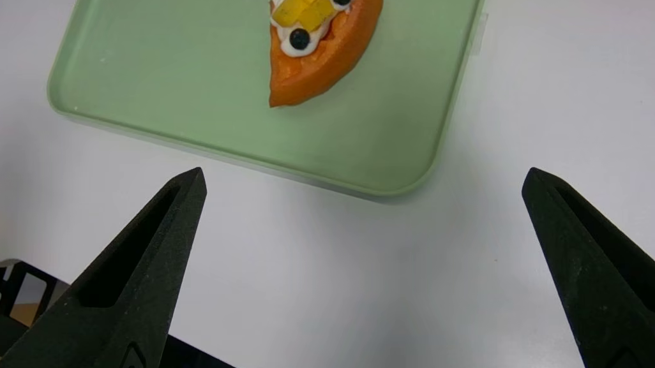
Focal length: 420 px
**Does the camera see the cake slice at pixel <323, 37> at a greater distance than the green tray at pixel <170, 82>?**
No.

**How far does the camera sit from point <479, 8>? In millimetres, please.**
279 mm.

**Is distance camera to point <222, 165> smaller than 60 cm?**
Yes.

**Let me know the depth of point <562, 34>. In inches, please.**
10.3 in.

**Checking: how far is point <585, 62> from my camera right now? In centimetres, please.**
25.4 cm.

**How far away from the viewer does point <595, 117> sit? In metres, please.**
0.245 m.

